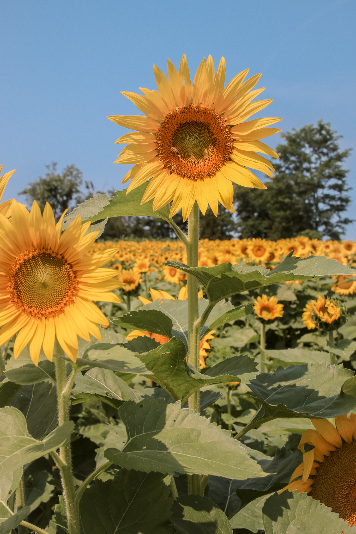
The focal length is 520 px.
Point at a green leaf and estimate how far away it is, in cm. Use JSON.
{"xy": [179, 443], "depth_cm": 60.0}
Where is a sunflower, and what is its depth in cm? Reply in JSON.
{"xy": [196, 137], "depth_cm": 73.2}
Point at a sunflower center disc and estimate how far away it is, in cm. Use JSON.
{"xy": [194, 142], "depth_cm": 73.0}
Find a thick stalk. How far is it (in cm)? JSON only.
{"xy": [192, 296], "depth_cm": 73.6}
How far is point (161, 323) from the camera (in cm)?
71.3
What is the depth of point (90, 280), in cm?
61.4
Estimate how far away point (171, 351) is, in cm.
64.8
